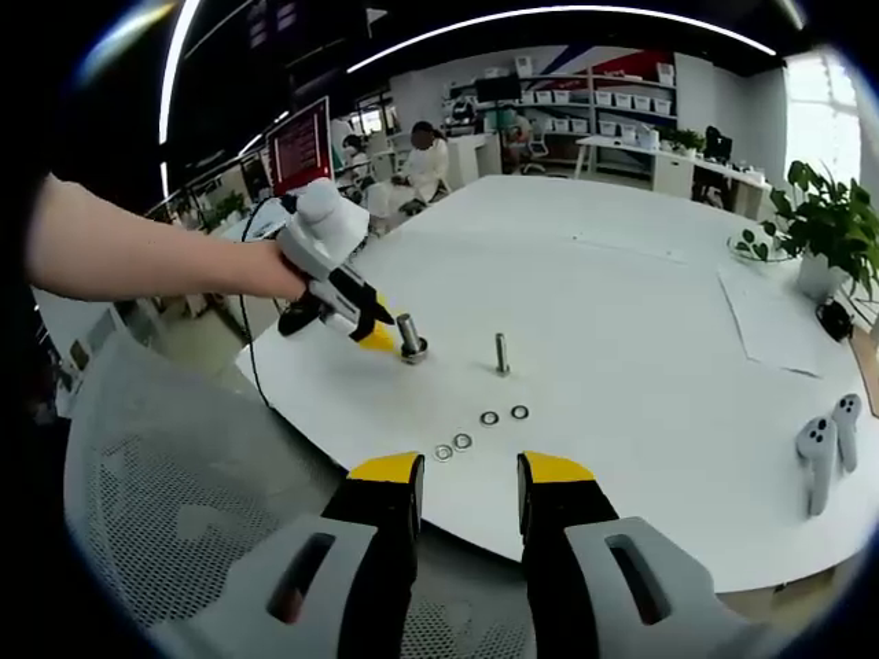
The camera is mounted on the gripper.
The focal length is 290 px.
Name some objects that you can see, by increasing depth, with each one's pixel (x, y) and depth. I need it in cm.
metal ring: [462, 442]; 28.1 cm
metal bolt: [501, 365]; 33.3 cm
white desk: [592, 324]; 37.7 cm

